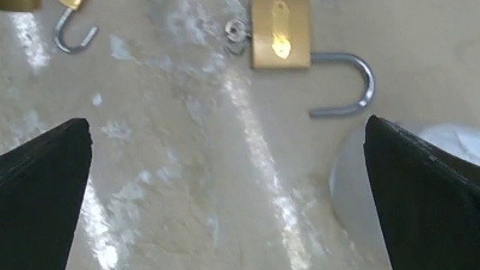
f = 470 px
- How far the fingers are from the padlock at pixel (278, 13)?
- 27.0 cm
